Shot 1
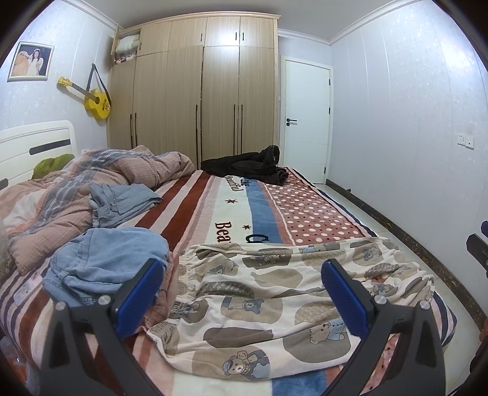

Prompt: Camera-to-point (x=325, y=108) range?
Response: Roughly 244 centimeters.

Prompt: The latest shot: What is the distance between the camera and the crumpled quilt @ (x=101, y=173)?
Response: Roughly 70 centimeters.

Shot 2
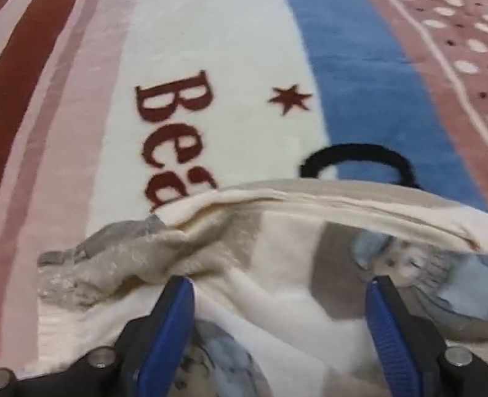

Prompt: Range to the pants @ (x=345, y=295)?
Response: Roughly 14 centimeters.

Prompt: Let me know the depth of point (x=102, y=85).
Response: Roughly 25 centimeters.

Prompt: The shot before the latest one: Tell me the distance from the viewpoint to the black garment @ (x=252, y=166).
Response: Roughly 111 centimeters.

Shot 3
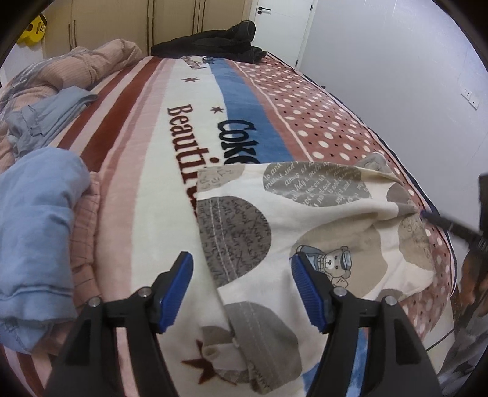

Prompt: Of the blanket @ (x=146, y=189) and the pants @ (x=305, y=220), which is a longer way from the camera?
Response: The blanket.

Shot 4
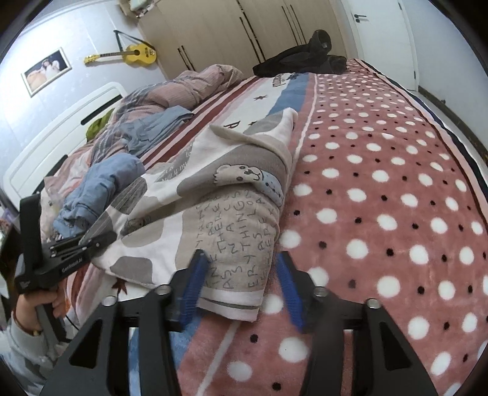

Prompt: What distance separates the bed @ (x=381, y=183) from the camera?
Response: Roughly 16 centimeters.

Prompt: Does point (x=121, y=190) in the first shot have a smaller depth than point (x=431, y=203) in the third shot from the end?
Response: No.

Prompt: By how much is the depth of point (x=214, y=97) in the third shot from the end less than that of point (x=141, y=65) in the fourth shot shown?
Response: 130 centimeters.

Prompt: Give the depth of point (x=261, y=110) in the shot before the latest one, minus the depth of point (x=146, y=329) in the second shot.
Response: 26 centimeters.

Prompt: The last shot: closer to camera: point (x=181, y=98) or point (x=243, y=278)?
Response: Point (x=243, y=278).

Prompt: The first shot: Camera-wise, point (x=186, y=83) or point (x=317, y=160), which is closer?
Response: Point (x=186, y=83).

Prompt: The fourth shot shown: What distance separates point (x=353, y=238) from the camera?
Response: Roughly 14 centimeters.

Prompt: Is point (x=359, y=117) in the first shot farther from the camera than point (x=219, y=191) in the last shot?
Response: Yes.

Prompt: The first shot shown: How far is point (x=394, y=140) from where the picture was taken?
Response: Roughly 134 centimeters.

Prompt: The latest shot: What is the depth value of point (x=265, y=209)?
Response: Roughly 14 centimeters.

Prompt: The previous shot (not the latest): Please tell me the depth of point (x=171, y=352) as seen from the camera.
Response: Roughly 12 centimeters.

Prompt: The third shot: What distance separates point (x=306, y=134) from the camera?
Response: Roughly 31 centimeters.

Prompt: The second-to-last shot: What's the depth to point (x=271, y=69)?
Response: Roughly 57 centimeters.

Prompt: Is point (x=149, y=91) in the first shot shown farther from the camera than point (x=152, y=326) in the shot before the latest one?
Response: Yes.

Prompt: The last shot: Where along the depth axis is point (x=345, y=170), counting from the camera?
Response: Roughly 19 centimeters.

